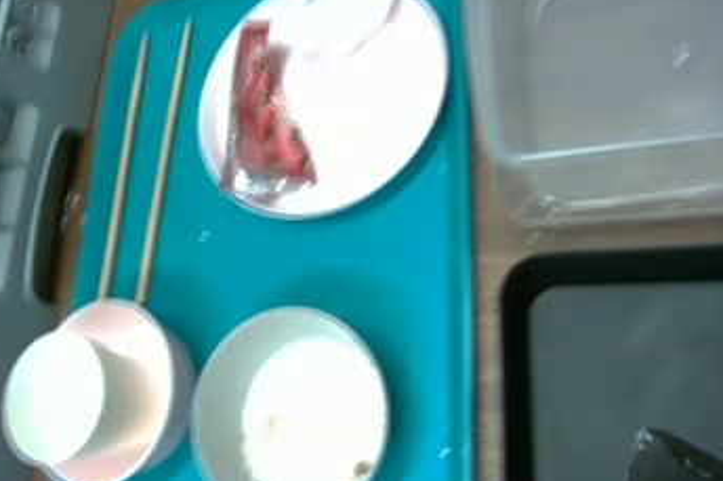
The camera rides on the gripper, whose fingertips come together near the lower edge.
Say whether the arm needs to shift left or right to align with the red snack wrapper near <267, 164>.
Confirmed: left.
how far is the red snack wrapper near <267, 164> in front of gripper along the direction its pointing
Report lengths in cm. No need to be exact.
About 37cm.
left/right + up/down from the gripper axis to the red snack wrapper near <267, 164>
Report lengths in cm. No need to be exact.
Move 2cm to the left and 10cm down.
